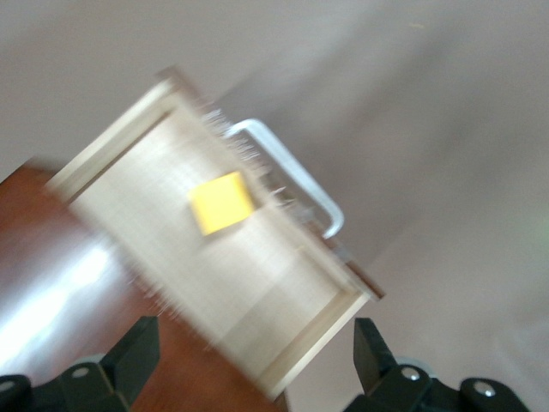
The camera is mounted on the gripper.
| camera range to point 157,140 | 35cm. |
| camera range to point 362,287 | 36cm. |
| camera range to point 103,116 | 49cm. |
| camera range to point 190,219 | 36cm. |
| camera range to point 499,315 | 57cm. |
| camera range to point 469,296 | 56cm. |
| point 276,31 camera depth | 51cm. |
